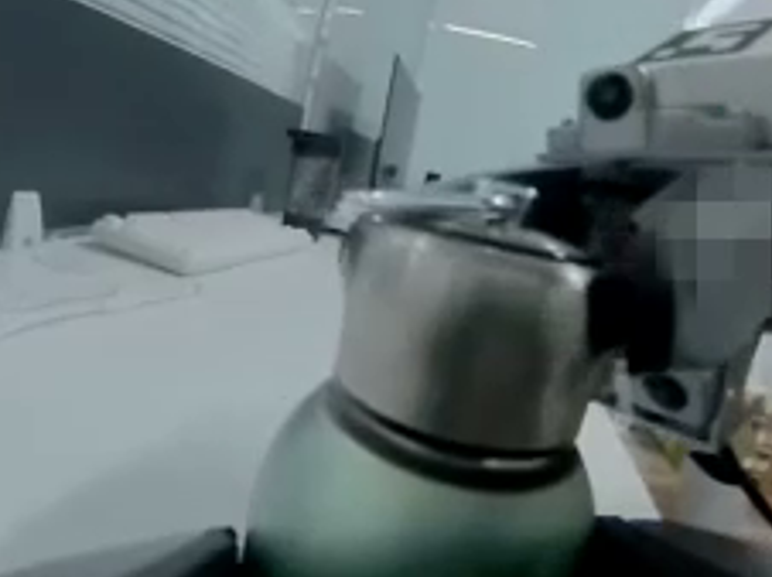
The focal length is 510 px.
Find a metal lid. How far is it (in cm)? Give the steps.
Pixel: (469, 346)
Opposite edges: (465, 446), (483, 221)
Size in pixels = √((483 - 465)² + (446 - 221)²) = 226 px
Actual size ≈ 3.8 cm
Depth = focal length × actual size / size in pixels = 510 × 3.8 / 226 = 8.6 cm
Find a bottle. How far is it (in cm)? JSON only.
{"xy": [421, 507], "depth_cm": 8.2}
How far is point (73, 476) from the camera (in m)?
0.18
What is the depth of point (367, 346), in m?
0.09
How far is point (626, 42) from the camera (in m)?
2.05
